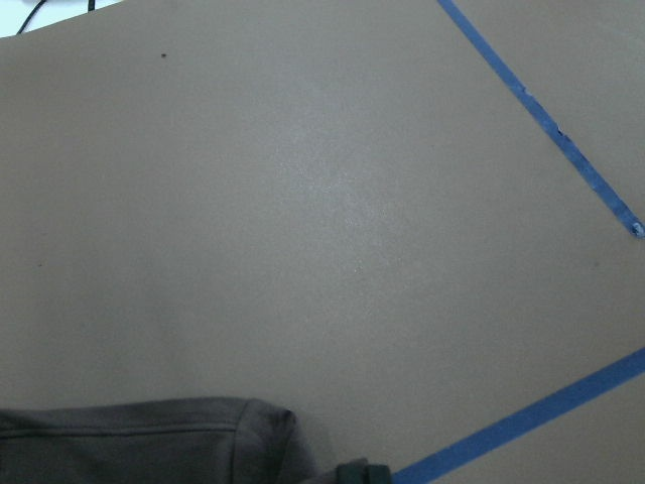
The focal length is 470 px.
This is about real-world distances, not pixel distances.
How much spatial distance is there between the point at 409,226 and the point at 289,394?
11.8 centimetres

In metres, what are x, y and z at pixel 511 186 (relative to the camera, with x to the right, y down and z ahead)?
(0.115, -0.033, 0.286)

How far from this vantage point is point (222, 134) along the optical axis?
31.6 centimetres

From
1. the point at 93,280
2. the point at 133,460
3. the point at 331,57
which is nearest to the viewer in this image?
the point at 133,460

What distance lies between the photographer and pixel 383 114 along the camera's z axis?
0.317 metres

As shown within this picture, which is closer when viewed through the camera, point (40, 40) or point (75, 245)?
point (75, 245)

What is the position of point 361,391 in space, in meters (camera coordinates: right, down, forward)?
(0.019, 0.077, 0.236)

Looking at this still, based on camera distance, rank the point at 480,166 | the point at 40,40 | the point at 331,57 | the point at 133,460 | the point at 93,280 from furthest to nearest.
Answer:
1. the point at 40,40
2. the point at 331,57
3. the point at 480,166
4. the point at 93,280
5. the point at 133,460

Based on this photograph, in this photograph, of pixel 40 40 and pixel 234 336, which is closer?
pixel 234 336

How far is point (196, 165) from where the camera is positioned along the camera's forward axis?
30.6 centimetres

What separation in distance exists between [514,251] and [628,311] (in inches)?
2.54

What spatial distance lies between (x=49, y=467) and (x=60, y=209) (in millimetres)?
152

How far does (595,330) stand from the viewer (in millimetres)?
244

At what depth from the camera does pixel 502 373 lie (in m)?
0.236

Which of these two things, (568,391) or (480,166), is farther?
(480,166)

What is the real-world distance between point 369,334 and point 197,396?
0.095 metres

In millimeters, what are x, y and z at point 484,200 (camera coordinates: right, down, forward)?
(97, -24, 282)

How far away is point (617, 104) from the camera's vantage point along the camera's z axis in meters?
0.310

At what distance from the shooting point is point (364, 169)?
29.7 cm

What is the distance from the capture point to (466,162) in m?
0.296

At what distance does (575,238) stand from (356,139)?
5.73 inches

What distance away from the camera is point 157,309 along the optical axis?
26.2 cm

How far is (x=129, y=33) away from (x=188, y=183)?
0.157 metres
